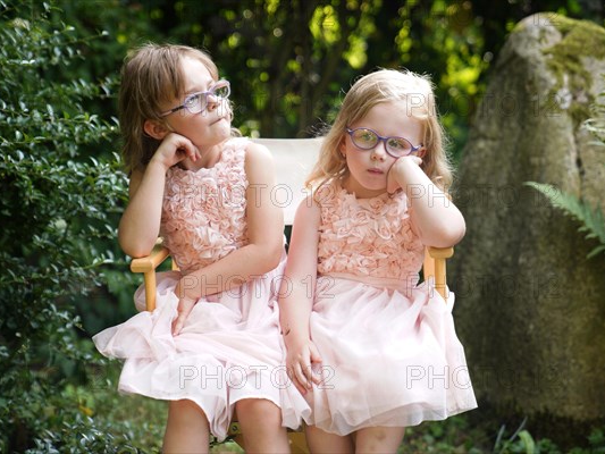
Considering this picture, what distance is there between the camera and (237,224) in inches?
105

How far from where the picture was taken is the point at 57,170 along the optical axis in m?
2.97

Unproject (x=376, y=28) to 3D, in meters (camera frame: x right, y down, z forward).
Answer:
(0.45, -1.22, 5.55)

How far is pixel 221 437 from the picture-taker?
2.38 meters

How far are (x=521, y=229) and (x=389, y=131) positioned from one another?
1.48 metres

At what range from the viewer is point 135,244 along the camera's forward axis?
2.56 m

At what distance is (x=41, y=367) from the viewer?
456 centimetres

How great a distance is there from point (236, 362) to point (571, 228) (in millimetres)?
1817

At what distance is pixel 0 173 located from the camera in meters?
2.87

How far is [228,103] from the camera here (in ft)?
8.91

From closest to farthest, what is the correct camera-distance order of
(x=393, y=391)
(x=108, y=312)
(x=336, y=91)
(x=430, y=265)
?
(x=393, y=391)
(x=430, y=265)
(x=108, y=312)
(x=336, y=91)

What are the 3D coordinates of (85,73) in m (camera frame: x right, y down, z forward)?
(-1.06, -0.75, 4.37)

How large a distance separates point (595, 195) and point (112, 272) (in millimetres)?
2069

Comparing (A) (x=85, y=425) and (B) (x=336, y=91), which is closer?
(A) (x=85, y=425)

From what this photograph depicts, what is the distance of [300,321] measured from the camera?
250cm

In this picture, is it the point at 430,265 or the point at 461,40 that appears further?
the point at 461,40

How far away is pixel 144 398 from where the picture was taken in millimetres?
4408

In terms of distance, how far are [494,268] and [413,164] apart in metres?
1.54

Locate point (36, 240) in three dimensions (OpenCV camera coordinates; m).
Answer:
(-0.94, 0.05, 3.16)

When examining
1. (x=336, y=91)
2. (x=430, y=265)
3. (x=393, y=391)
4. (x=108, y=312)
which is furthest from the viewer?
(x=336, y=91)

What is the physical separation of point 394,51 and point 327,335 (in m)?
3.43

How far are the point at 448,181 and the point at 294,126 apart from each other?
3.13 metres

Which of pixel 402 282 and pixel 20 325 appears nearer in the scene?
pixel 402 282
